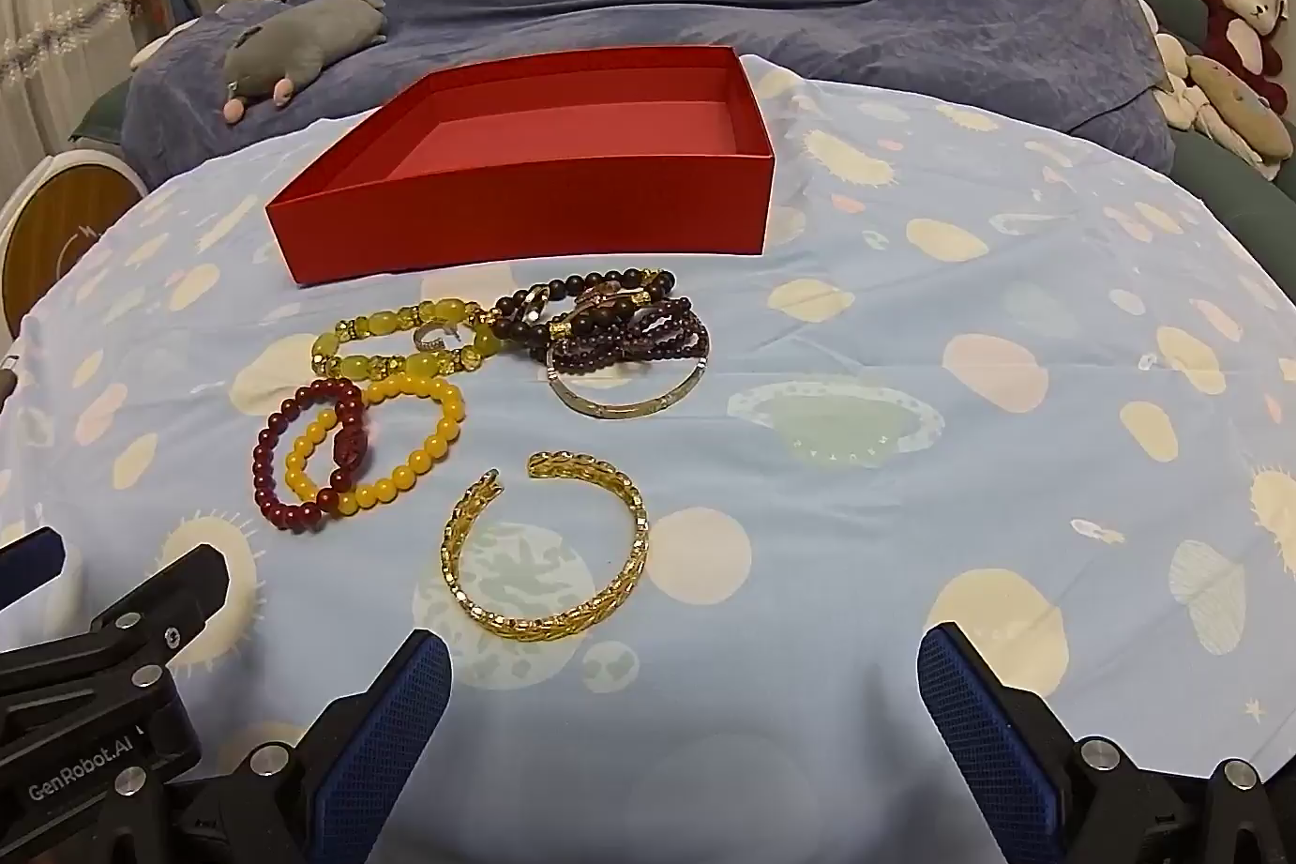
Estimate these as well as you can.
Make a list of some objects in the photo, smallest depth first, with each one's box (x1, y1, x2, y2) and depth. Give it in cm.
1. dark red bead bracelet: [252, 378, 368, 532], 16.8 cm
2. red box: [266, 46, 774, 284], 32.3 cm

